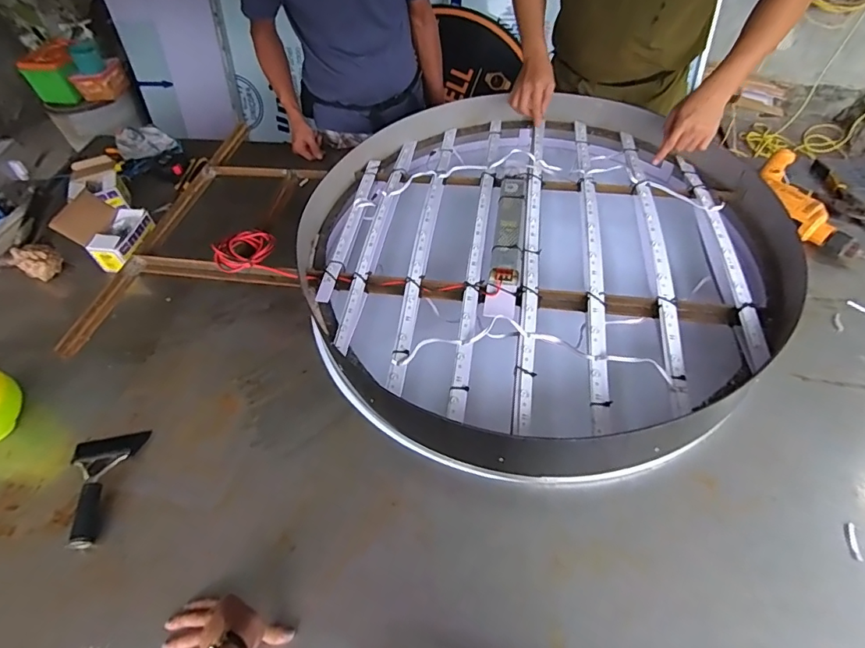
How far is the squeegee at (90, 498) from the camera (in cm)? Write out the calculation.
Opposite edges: (130, 433), (71, 548)
Real span: about 20.9 cm
Span in the image = sqrt((130 - 71)^2 + (548 - 433)^2) = 129 px
Focal length: about 480 px
Distance = focal length * real span / span in the image = 480 * 20.9 / 129 = 77.8 cm
